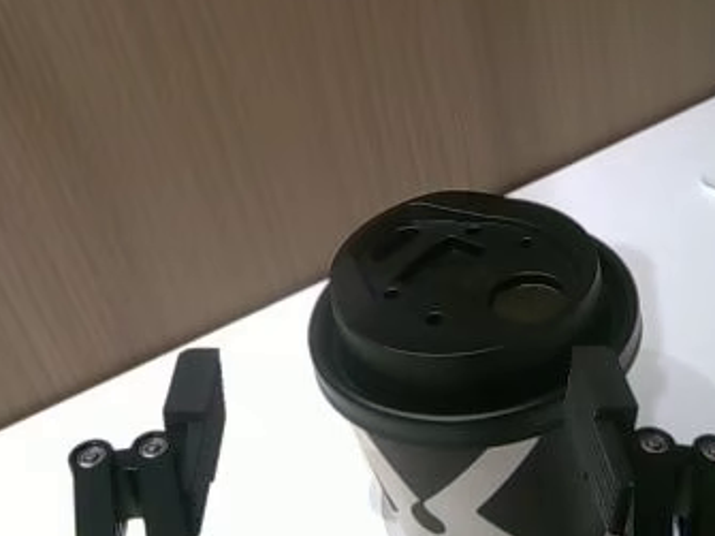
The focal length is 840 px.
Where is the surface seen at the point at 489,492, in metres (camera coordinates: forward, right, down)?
(0.214, 0.033, 0.056)

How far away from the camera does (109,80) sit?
13.32 inches

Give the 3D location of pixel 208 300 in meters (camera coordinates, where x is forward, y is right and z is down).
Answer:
(0.406, -0.071, 0.015)

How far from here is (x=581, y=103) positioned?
17.89 inches

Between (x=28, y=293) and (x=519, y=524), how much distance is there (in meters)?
0.24

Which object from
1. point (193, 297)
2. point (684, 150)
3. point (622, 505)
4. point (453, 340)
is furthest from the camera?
point (684, 150)

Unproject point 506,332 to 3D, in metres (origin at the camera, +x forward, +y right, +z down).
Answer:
(0.194, 0.034, 0.014)

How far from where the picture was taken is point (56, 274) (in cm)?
36.7

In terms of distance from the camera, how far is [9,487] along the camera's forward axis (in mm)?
358

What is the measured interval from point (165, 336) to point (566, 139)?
23.9 centimetres

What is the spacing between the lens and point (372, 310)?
0.21 metres

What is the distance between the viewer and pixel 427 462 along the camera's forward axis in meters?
0.21

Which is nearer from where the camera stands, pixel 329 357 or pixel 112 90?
pixel 329 357

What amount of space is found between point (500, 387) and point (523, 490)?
0.04 meters

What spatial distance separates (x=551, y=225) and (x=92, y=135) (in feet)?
0.68

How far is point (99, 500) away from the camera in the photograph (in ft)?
0.48

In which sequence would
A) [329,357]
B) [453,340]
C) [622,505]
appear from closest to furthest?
[622,505] → [453,340] → [329,357]

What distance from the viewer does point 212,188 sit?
0.38 metres

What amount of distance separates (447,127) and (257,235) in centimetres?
11.1

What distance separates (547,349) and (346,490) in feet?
0.51

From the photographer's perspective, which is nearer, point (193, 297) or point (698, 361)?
point (698, 361)

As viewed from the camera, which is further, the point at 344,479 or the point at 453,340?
the point at 344,479

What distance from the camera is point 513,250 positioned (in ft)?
0.71
